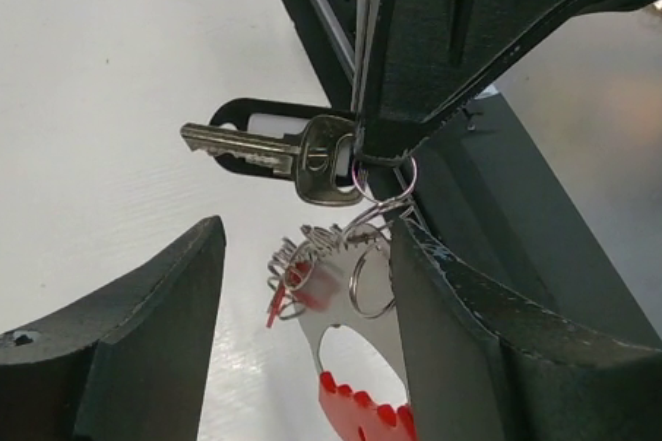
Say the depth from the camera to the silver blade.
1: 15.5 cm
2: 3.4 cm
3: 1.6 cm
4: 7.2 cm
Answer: 1
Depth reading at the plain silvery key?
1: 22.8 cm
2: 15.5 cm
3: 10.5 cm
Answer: 2
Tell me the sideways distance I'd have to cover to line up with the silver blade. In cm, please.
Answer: Left by 0.9 cm
